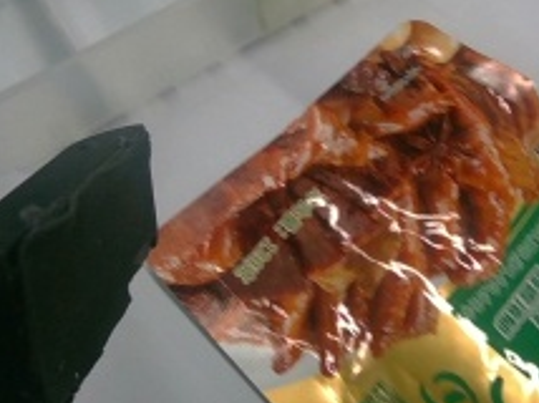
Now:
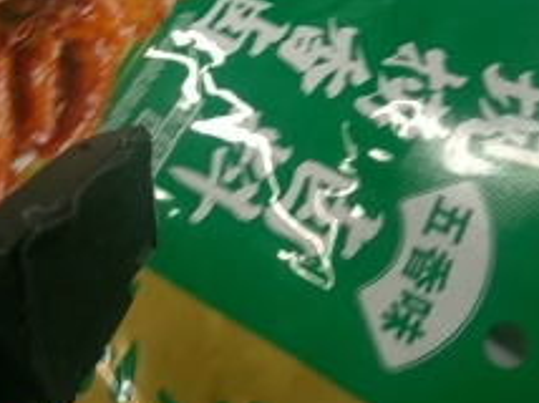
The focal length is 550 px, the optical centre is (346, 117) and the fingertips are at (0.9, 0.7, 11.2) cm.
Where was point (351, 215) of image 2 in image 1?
out of view
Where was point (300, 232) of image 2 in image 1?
out of view
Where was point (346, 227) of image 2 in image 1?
out of view
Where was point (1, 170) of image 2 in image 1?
[420, 281]
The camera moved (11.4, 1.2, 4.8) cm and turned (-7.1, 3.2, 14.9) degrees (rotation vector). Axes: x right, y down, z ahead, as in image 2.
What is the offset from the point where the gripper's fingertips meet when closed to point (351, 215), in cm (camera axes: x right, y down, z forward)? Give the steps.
In image 1: out of view, so can't triangulate
Estimated depth ≈ 12.3 cm
Right of the camera = (x − centre x) × depth / focal length = (351 − 346) × 12.3 / 550 = 0.1 cm
Down from the camera = (y − centre y) × depth / focal length = (215 − 117) × 12.3 / 550 = 2.2 cm
Offset = (right, down, depth) − fingertips = (0.1, 2.2, 12.3) − (0.9, 0.7, 11.2) = (-0.8, 1.5, 1.1) cm
Between the fingers? maybe
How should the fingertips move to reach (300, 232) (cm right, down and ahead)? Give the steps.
In image 1: out of view, so can't triangulate
Estimated depth ≈ 12.3 cm
Right of the camera = (x − centre x) × depth / focal length = (300 − 346) × 12.3 / 550 = -1.0 cm
Down from the camera = (y − centre y) × depth / focal length = (232 − 117) × 12.3 / 550 = 2.6 cm
Offset = (right, down, depth) − fingertips = (-1.0, 2.6, 12.3) − (0.9, 0.7, 11.2) = (-1.9, 1.9, 1.1) cm
Between the fingers? no
